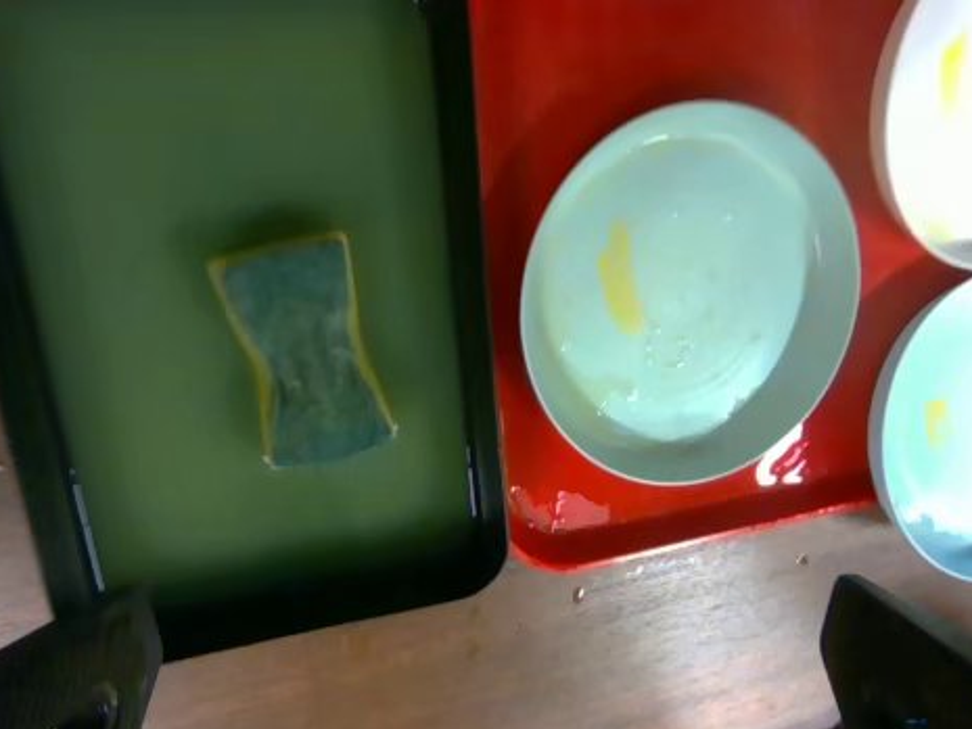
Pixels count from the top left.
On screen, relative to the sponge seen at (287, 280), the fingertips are lower.
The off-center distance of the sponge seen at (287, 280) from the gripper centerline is 0.08 m to the left.
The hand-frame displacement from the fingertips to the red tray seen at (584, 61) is 0.04 m to the right, 0.07 m up and 0.27 m forward.
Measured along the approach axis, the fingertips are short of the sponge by 0.19 m.
